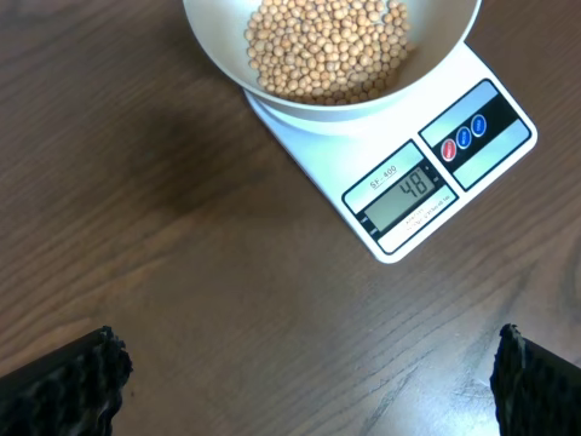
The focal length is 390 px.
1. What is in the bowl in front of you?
Small, round, tan beans are in the bowl.
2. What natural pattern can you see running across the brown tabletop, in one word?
Woodgrain
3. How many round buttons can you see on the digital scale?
There are three round buttons on the scale.
4. The bowl @ (213, 55) closer than pixel (46, 292)? Reply YES or NO.
YES
